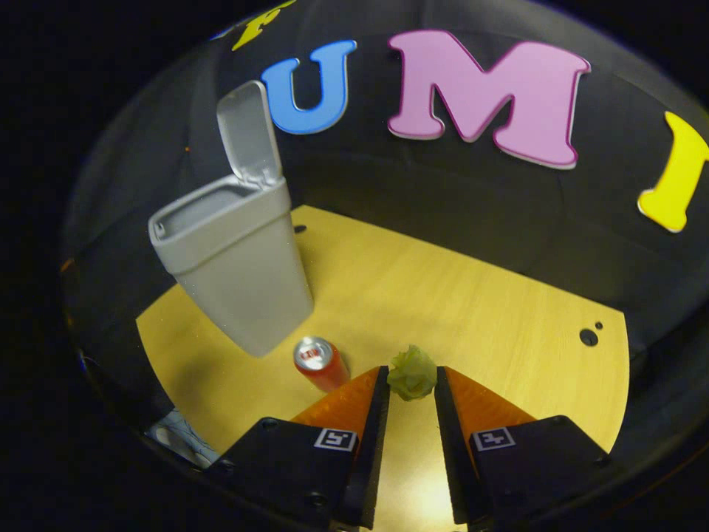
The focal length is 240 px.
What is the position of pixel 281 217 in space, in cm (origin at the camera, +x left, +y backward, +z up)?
(10.6, -31.7, 7.7)

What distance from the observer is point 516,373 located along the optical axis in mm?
276

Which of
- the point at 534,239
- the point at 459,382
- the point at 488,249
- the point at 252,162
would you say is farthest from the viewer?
the point at 488,249

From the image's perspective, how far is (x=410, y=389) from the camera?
11.5cm

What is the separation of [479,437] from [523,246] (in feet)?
1.641

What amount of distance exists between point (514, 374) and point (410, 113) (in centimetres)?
55.9

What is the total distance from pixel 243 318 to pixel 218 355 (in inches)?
6.18

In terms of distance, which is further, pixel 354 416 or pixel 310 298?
pixel 310 298

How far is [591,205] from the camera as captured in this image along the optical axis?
0.243 meters

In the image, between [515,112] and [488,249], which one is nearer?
[515,112]

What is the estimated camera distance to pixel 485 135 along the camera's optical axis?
0.295 metres

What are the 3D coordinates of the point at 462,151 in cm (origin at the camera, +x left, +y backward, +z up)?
(-18.5, -34.9, 24.3)

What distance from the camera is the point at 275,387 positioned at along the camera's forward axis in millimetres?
315

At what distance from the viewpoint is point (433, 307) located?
421 mm

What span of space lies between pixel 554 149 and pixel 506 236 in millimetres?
247

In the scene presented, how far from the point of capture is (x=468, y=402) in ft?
0.280

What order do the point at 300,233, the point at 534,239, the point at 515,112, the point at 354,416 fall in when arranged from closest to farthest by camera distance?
the point at 354,416 < the point at 515,112 < the point at 534,239 < the point at 300,233

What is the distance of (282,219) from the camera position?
31.9 cm

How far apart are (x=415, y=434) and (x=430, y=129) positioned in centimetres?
56.6

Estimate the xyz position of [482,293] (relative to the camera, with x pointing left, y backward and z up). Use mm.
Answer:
(-265, -433, -66)

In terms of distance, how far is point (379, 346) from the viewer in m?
0.365

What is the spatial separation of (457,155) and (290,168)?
0.504 m

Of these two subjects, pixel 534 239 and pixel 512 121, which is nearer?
pixel 512 121
